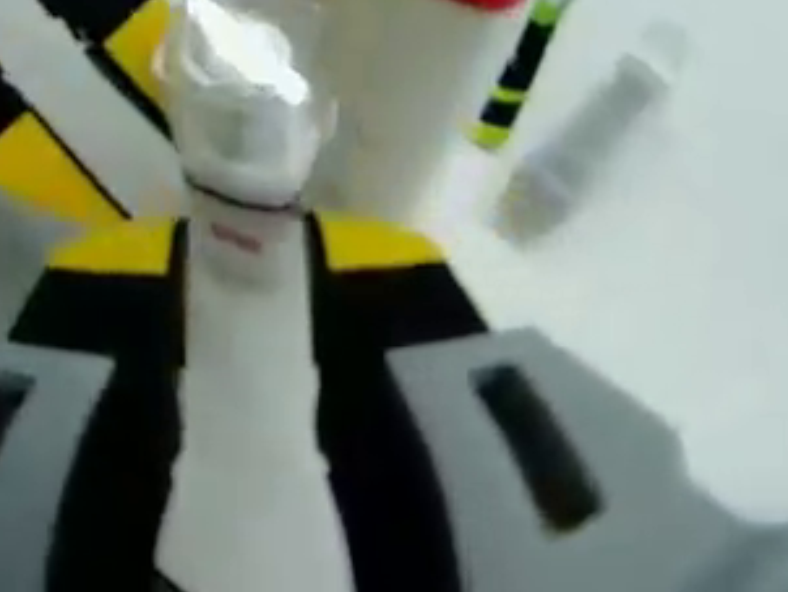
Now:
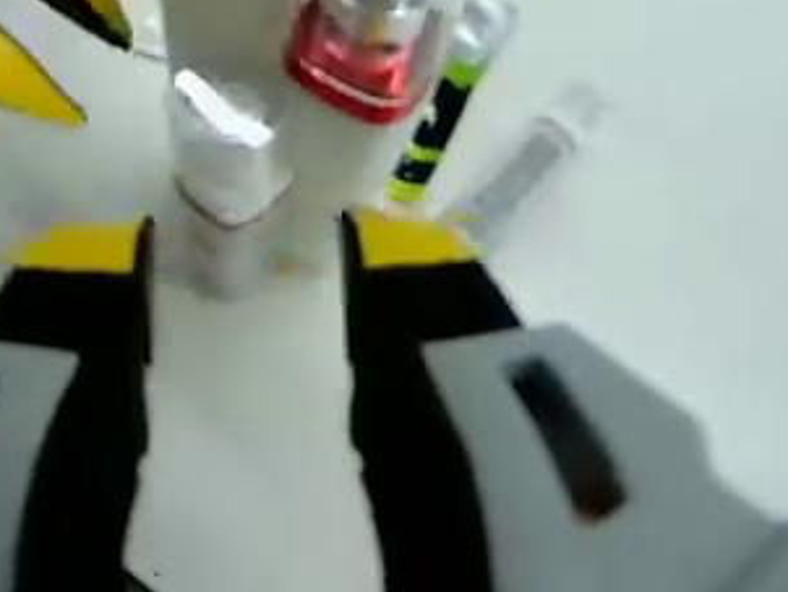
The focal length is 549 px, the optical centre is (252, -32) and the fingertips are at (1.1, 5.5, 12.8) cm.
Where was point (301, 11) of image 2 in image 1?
out of view
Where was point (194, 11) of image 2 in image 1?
out of view
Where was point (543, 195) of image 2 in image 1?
[634, 139]
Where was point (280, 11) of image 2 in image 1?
out of view
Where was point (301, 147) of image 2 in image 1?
[387, 55]
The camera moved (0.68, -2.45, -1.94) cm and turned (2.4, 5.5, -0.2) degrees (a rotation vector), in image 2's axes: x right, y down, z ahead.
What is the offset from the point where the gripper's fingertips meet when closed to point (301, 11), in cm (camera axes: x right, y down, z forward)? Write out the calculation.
In image 1: out of view, so can't triangulate
Estimated depth ≈ 14.1 cm
Right of the camera = (x - centre x) · depth / focal length = (301 - 252) · 14.1 / 549 = 1.3 cm
Down from the camera = (y - centre y) · depth / focal length = (11 - (-32)) · 14.1 / 549 = 1.1 cm
Offset = (right, down, depth) - fingertips = (1.3, 1.1, 14.1) - (1.1, 5.5, 12.8) = (0.2, -4.4, 1.3) cm
Is that point where the fingertips would close? no
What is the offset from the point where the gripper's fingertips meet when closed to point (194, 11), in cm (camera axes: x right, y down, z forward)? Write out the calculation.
In image 1: out of view, so can't triangulate
Estimated depth ≈ 16.0 cm
Right of the camera = (x - centre x) · depth / focal length = (194 - 252) · 16.0 / 549 = -1.7 cm
Down from the camera = (y - centre y) · depth / focal length = (11 - (-32)) · 16.0 / 549 = 1.3 cm
Offset = (right, down, depth) - fingertips = (-1.7, 1.3, 16.0) - (1.1, 5.5, 12.8) = (-2.8, -4.2, 3.2) cm
Is that point where the fingertips would close? no
